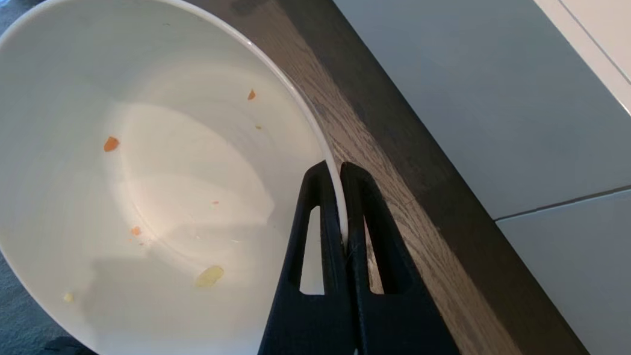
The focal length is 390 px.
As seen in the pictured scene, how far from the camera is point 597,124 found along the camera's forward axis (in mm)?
345

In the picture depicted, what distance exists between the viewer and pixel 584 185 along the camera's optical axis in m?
0.392

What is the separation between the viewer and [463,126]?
1.751 feet

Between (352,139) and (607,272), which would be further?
(352,139)

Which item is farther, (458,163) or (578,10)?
(458,163)

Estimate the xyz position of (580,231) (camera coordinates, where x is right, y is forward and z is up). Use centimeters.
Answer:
(29.5, 43.4, -6.0)

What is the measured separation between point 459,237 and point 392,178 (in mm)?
159

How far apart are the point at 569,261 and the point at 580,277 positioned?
2.4cm

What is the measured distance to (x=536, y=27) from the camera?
348 mm

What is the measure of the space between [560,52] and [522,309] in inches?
19.70

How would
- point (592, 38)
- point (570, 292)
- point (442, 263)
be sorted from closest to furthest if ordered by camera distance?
point (592, 38) → point (570, 292) → point (442, 263)

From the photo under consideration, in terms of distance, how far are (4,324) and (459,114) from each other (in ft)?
2.594

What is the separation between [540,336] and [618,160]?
17.83 inches

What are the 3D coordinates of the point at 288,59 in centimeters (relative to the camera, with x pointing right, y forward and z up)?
(-5.5, 77.5, 23.5)

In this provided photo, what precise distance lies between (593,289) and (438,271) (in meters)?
0.247

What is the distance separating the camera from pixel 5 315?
0.629 metres

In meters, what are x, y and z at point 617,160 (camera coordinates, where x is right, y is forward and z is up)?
(0.266, 0.346, 0.015)

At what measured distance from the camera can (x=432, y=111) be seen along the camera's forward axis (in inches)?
23.01

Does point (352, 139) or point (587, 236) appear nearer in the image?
point (587, 236)

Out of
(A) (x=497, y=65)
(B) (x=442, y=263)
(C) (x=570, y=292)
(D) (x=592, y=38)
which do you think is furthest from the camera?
(B) (x=442, y=263)

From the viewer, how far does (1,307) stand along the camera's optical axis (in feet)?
2.074

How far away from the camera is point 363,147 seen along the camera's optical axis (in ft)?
2.408

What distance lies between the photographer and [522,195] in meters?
0.496
